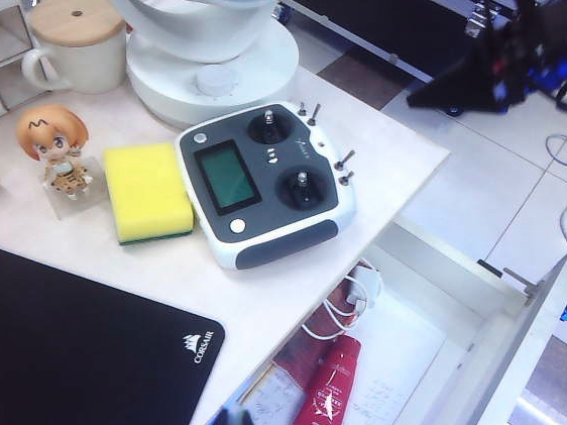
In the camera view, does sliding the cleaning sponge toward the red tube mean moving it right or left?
right
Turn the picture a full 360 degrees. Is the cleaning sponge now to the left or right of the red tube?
left
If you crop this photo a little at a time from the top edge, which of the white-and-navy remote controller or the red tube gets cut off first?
the white-and-navy remote controller
